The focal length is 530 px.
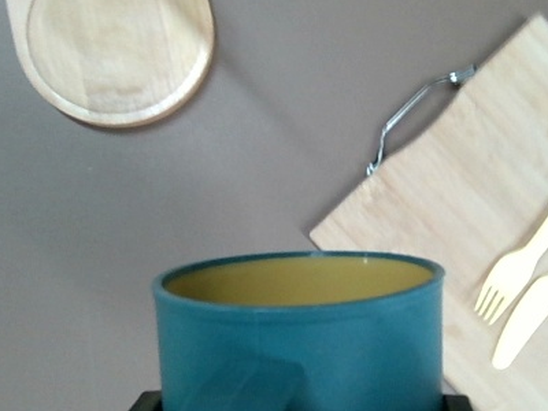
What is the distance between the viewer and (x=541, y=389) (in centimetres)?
35.5

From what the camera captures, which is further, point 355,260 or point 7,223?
point 7,223

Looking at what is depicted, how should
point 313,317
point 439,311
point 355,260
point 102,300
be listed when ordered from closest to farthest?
point 313,317 → point 439,311 → point 355,260 → point 102,300

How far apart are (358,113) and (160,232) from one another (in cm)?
16.8

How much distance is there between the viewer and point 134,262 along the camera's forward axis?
1.279 feet

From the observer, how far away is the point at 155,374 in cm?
38.3

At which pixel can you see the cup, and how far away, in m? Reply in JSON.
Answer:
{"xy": [300, 397], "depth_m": 0.106}

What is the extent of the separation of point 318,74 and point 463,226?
154 mm

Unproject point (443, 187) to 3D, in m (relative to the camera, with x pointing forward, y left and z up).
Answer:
(0.370, -0.121, 0.013)

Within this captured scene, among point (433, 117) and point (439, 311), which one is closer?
point (439, 311)

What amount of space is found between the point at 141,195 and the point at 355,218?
6.05 inches

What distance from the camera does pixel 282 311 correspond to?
105 millimetres

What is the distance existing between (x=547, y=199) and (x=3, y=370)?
0.40 m

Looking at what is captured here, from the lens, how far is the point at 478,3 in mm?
398

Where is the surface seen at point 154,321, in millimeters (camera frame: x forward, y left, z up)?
(386, 84, -83)

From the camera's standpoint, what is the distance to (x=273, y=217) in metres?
0.39

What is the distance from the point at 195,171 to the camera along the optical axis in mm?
394

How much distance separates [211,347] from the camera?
11.1cm
